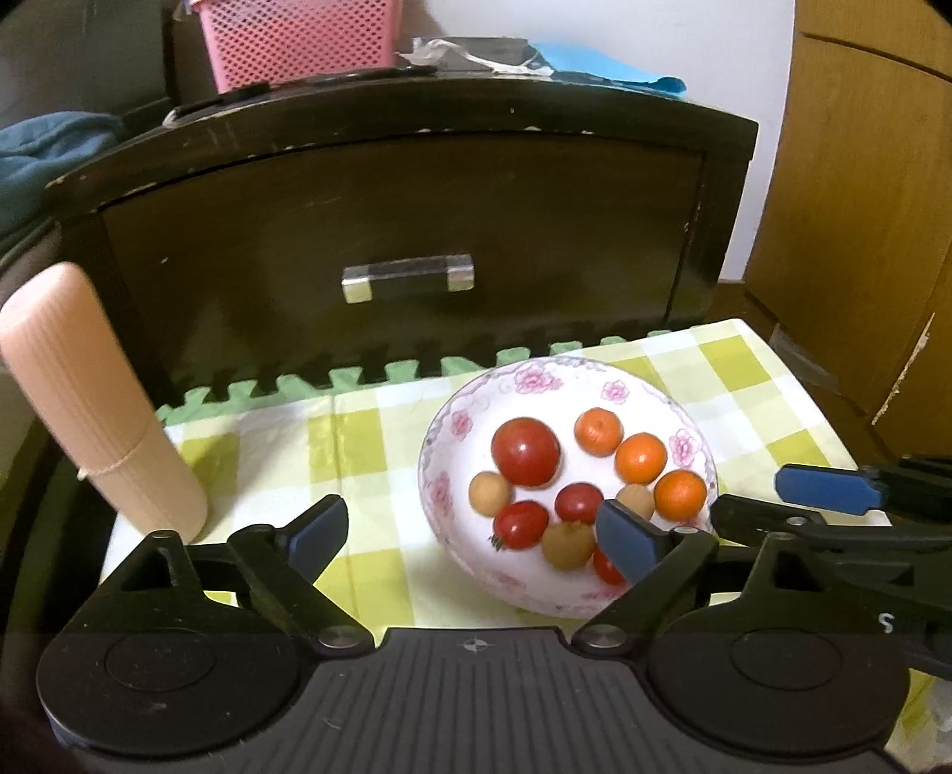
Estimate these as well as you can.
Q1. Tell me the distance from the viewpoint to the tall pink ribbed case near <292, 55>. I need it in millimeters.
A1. That's 342 mm.

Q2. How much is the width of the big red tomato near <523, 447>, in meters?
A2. Somewhere near 0.041 m.

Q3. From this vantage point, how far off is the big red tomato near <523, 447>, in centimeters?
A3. Approximately 25.6 cm.

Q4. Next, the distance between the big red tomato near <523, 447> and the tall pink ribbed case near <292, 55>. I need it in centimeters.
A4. approx 47.0 cm

